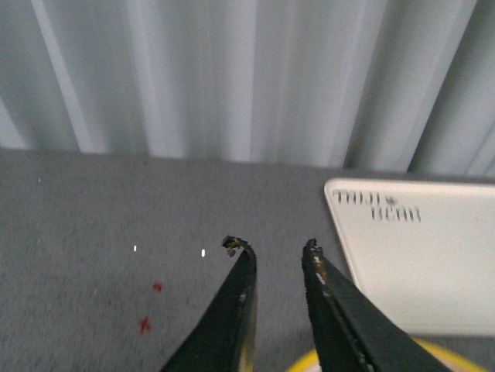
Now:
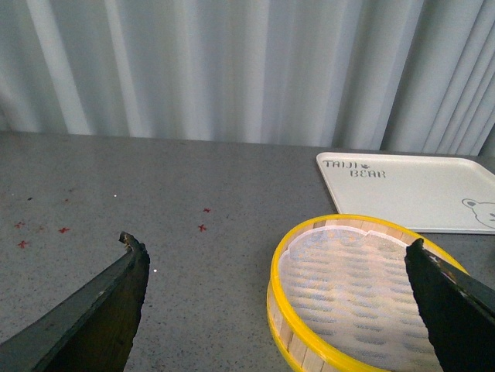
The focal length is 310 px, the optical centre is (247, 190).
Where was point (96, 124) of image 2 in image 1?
[34, 134]
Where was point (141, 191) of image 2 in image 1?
[68, 249]
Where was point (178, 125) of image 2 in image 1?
[141, 138]
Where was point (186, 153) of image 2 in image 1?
[149, 177]
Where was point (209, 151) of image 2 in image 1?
[180, 174]
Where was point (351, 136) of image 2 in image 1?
[371, 152]
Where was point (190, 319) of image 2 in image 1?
out of view
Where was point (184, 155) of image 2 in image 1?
[145, 181]
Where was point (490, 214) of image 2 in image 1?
out of view
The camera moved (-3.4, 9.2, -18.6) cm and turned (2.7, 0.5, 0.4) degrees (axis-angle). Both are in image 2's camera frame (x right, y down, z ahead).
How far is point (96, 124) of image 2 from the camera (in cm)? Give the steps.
Same point in image 1: (34, 134)
Lens distortion: small
With the camera's turn undone = (34, 134) rotated by (-2.7, -0.5, -0.4) degrees = (31, 150)
Disparity in x = 31 - 96 = -65 px
Pixels from centre = 31 - 247 = -216 px
Depth = (focal length · move right - pixels from centre · move ahead) / disparity = (310 · (-3.4) - (-216) · (-18.6)) / (-65) = (-1054 - 4017.6) / (-65) = -5071.6 / (-65) = 78.0 cm
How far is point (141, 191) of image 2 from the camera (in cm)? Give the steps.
Same point in image 1: (68, 249)
Lens distortion: small
With the camera's turn undone = (68, 249) rotated by (-2.7, -0.5, -0.4) degrees = (63, 266)
Disparity in x = 63 - 141 = -78 px
Pixels from centre = 63 - 247 = -184 px
Depth = (focal length · move right - pixels from centre · move ahead) / disparity = (310 · (-3.4) - (-184) · (-18.6)) / (-78) = (-1054 - 3422.4) / (-78) = -4476.4 / (-78) = 57.4 cm
